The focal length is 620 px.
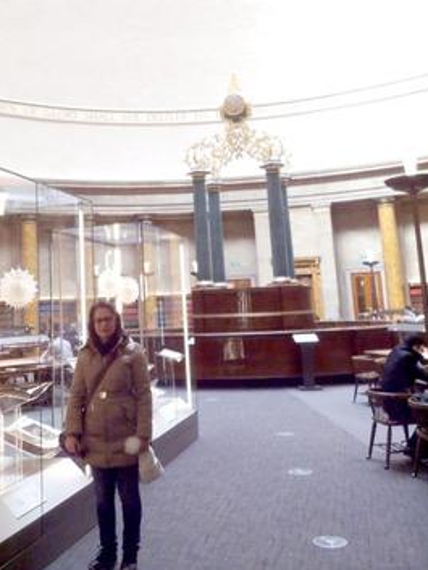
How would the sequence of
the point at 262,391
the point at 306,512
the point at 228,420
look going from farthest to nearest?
the point at 262,391
the point at 228,420
the point at 306,512

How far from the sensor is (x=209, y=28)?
18.4m

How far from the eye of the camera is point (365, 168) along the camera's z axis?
65.3ft

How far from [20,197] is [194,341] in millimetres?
7807

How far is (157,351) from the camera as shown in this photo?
8.64m

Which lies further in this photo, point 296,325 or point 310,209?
point 310,209

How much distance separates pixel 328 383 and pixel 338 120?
34.1 ft

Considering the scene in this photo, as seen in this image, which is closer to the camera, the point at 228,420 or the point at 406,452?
the point at 406,452

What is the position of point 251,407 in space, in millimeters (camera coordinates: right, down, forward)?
(578, 1946, 10507)

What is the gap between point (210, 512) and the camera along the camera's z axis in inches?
206

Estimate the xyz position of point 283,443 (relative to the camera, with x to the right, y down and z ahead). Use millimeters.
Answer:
(799, 1834, 7758)

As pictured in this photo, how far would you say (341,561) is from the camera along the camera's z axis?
4266mm

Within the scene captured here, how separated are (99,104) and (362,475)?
1598cm

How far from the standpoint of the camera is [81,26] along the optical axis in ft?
57.2

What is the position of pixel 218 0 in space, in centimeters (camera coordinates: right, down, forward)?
(17, -848, 1777)

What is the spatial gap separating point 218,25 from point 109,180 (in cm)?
594

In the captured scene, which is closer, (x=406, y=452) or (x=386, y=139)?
(x=406, y=452)

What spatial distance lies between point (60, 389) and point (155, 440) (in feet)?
4.06

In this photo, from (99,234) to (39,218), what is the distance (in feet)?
6.56

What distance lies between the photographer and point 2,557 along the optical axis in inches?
147

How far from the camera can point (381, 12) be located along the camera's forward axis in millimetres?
17813

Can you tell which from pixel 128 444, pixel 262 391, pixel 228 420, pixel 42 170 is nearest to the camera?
pixel 128 444

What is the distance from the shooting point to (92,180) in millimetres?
19333
